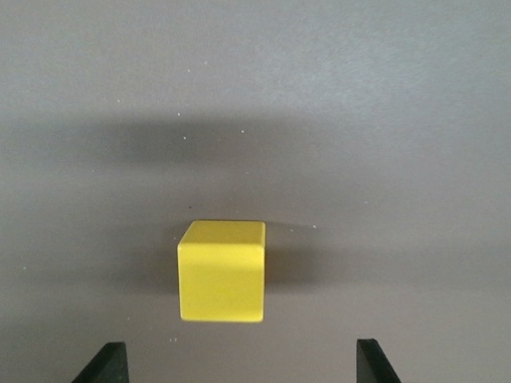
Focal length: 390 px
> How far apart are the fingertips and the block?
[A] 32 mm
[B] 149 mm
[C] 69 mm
C
